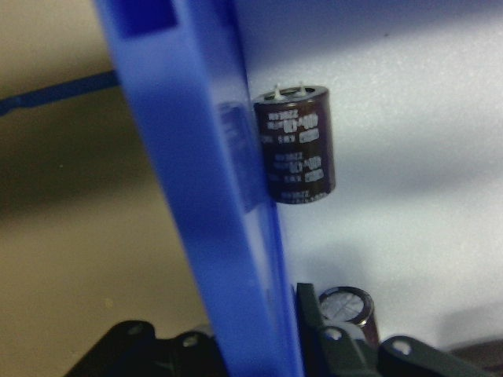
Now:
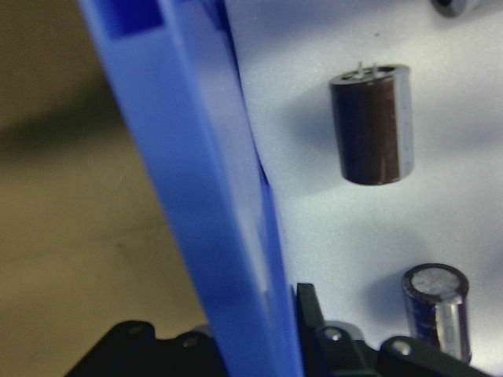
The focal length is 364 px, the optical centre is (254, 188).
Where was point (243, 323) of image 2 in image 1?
moved
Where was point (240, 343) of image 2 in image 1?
moved
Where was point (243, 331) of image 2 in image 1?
moved
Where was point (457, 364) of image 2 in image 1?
on the gripper
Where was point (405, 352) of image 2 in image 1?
on the gripper
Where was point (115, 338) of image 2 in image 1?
on the gripper
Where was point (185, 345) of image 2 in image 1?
on the gripper
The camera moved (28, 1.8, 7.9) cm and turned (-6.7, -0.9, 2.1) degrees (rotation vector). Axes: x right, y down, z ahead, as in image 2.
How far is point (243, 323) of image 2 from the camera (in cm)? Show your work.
In image 1: it moved, so can't triangulate
Depth ≈ 8.4 cm
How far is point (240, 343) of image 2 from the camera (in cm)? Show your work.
In image 1: it moved, so can't triangulate
Depth ≈ 8.6 cm
